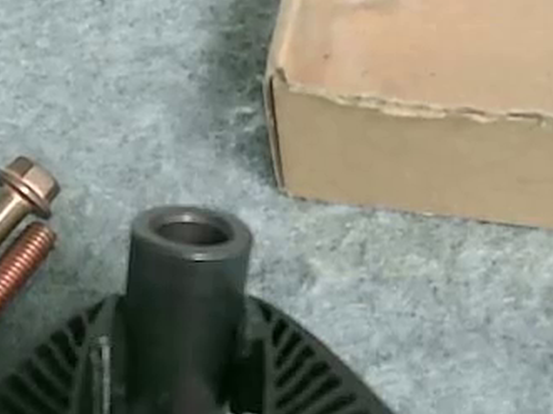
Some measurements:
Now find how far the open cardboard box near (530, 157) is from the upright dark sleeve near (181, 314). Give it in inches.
3.6 inches
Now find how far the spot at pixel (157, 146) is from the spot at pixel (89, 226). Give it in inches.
1.2 inches
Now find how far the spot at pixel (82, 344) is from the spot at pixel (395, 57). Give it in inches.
5.9 inches
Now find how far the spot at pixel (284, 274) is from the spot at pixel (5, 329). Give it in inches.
2.9 inches
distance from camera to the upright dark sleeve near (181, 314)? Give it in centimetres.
11.6 centimetres
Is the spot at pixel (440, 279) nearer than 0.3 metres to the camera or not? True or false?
true
